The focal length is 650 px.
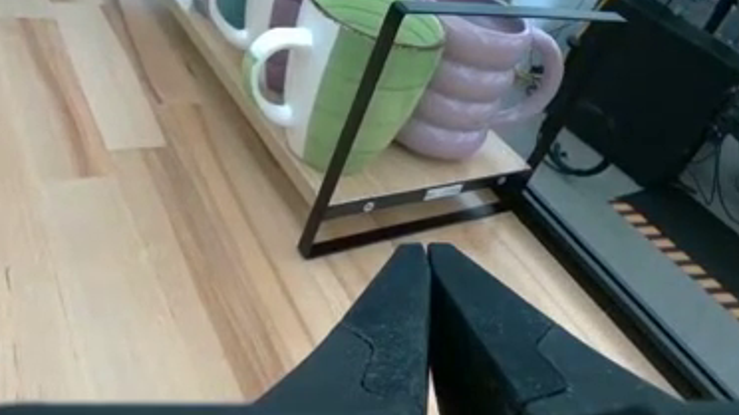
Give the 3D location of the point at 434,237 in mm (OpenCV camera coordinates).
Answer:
(47, 21, 476)

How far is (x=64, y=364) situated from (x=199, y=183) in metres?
0.157

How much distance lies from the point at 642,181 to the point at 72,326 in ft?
8.421

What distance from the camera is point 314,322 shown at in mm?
381

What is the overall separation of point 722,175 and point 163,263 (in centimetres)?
283.3

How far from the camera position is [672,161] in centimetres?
247.9

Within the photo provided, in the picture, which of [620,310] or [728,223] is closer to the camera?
[620,310]

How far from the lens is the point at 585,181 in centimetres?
239.5

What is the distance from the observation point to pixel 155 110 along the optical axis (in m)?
0.480

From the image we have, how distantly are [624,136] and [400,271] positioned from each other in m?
2.699

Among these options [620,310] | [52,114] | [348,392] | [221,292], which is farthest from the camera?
[620,310]

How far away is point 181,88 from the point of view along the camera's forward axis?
513 millimetres

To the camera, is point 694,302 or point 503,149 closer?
point 503,149

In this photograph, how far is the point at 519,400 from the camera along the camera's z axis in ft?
0.203

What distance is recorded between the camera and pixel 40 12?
525 mm

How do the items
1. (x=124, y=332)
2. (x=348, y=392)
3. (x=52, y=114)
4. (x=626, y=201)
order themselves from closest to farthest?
(x=348, y=392), (x=124, y=332), (x=52, y=114), (x=626, y=201)

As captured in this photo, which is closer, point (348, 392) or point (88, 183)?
point (348, 392)

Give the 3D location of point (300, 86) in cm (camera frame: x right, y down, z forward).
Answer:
(-4.0, -7.2, 37.4)

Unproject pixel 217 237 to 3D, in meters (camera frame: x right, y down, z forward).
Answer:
(-0.095, 0.018, 0.405)

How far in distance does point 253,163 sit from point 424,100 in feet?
0.445

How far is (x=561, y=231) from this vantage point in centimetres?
50.8

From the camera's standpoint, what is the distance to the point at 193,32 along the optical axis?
19.78 inches

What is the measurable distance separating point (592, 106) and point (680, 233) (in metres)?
0.632
